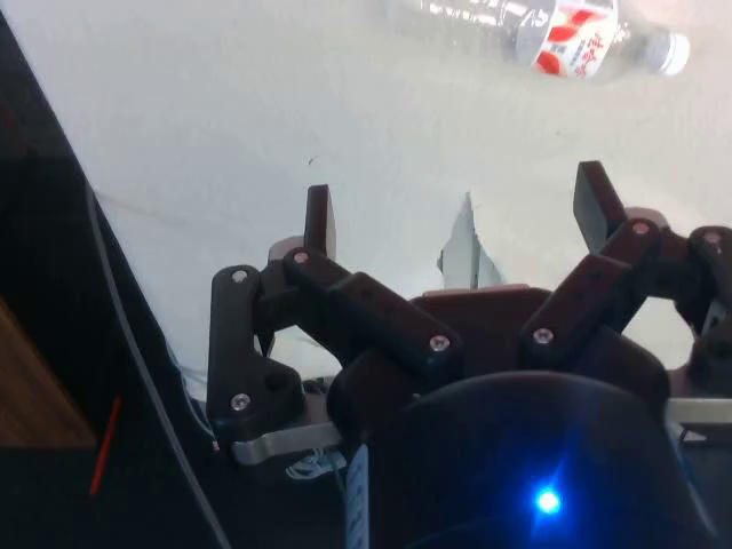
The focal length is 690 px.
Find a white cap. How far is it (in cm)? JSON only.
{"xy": [669, 48], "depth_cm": 52.5}
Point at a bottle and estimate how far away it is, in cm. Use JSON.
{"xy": [570, 39], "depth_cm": 49.7}
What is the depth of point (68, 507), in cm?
111.2
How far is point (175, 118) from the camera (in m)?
0.625
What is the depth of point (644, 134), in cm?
63.0
